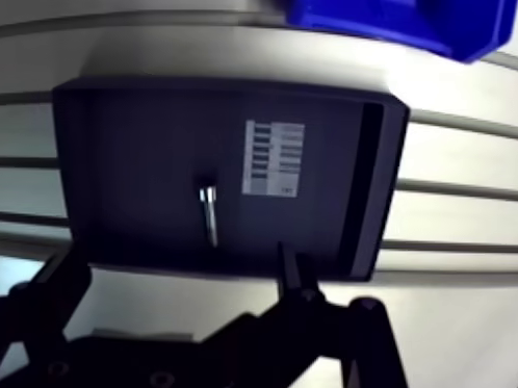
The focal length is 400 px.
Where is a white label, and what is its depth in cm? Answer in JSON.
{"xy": [274, 146], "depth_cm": 24.7}
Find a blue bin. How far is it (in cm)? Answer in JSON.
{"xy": [461, 29], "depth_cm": 17.6}
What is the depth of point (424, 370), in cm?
34.1
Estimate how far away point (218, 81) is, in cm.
22.3
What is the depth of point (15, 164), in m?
0.268
